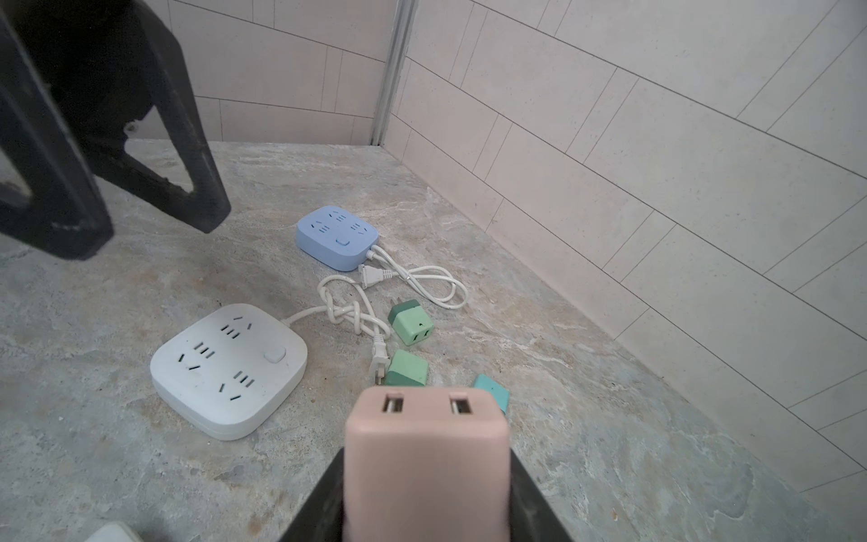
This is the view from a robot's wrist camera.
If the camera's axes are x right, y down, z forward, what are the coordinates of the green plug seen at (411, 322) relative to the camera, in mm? (-8, 36, 367)
